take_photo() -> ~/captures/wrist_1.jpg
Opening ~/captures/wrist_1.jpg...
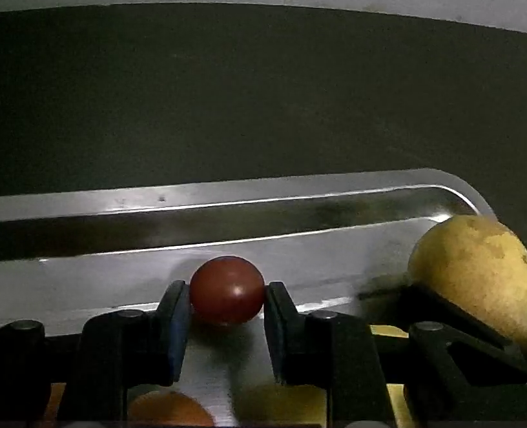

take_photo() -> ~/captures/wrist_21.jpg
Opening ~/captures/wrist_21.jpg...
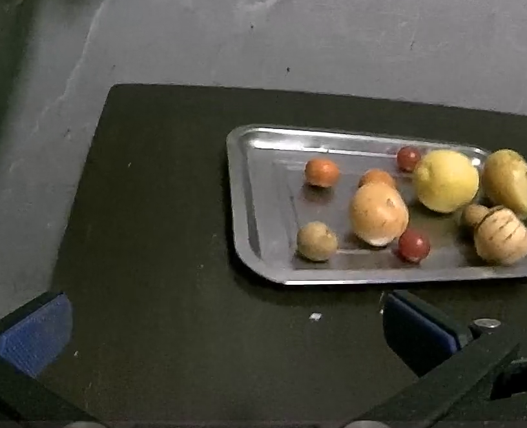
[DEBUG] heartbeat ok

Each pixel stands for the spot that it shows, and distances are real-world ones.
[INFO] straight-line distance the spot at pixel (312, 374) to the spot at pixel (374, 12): 43 centimetres
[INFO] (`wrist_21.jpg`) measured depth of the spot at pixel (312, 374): 27 centimetres
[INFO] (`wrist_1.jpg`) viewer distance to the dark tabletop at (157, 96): 20 centimetres
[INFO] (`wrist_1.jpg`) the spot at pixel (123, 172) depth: 18 centimetres
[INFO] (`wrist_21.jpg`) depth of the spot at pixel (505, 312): 33 centimetres
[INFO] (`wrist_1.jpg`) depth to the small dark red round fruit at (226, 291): 15 centimetres
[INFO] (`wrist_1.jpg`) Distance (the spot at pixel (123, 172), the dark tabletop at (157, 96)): 4 centimetres
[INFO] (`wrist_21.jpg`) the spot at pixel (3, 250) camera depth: 66 centimetres
